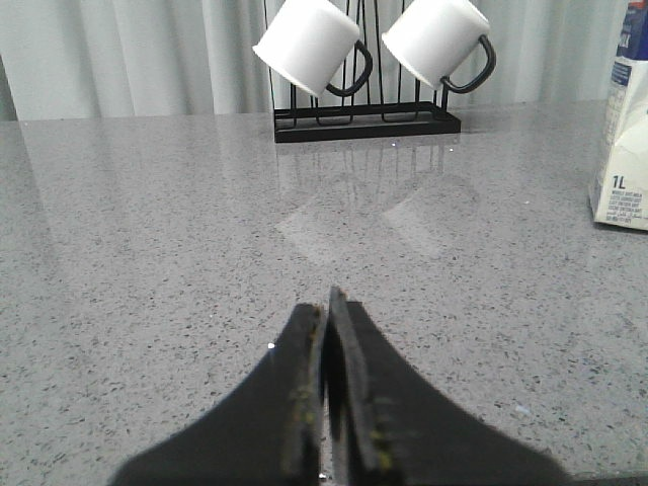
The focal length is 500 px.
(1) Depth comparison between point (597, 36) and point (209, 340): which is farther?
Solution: point (597, 36)
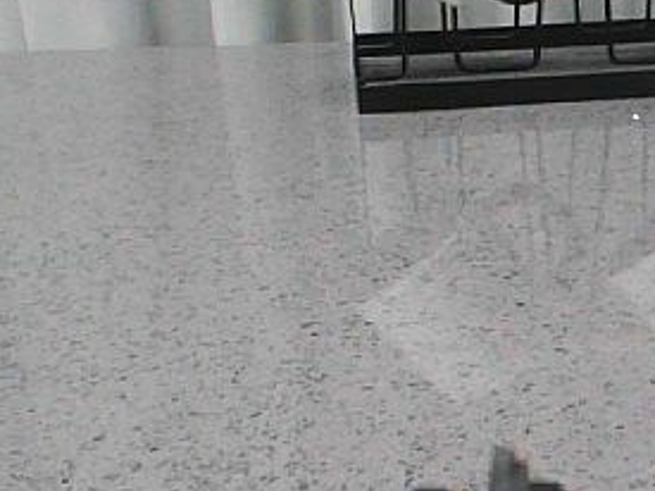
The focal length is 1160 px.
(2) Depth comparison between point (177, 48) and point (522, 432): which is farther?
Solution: point (177, 48)
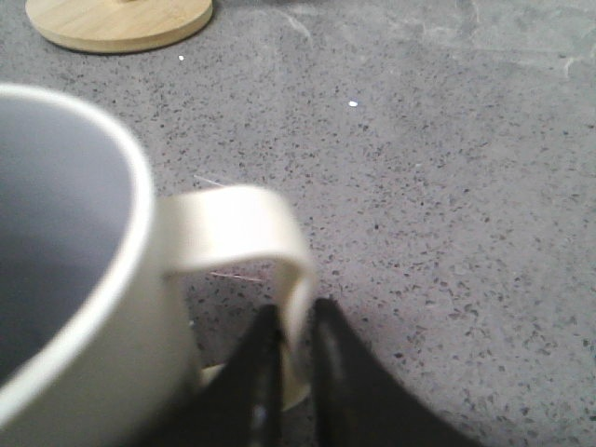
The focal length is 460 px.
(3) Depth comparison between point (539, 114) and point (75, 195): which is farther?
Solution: point (539, 114)
